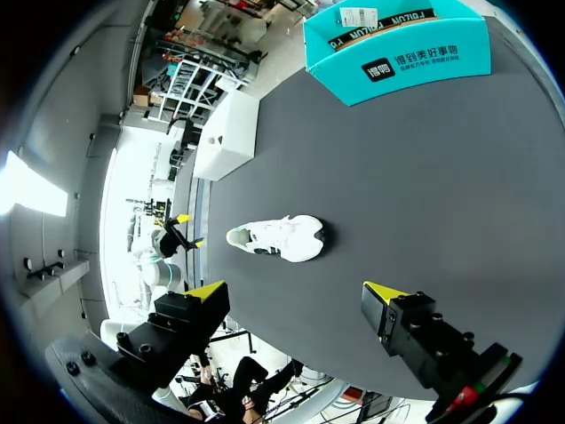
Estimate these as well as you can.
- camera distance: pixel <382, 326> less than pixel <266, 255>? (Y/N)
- Y
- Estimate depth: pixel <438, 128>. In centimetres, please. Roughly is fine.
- about 23 cm
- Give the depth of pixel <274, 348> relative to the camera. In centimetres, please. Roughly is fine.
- about 165 cm
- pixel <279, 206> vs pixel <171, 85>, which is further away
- pixel <171, 85>
